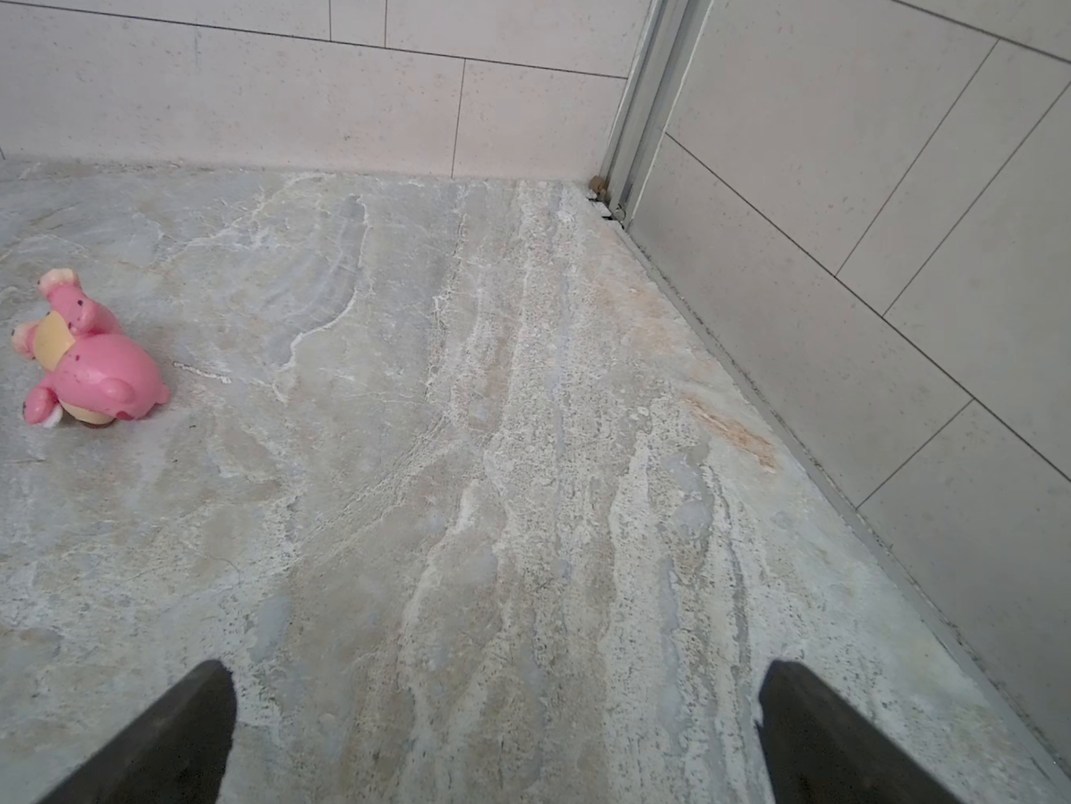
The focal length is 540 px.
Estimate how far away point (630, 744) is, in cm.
17.5
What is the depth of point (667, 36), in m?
0.39
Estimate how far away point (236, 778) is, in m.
0.15
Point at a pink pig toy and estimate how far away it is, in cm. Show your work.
Location: (102, 379)
Opposite edges: (79, 284), (98, 424)
Apparent size = √((98 − 79)² + (424 − 284)²) = 141 px
Actual size ≈ 5.6 cm
Distance = focal length × actual size / apparent size = 540 × 5.6 / 141 = 21.4 cm
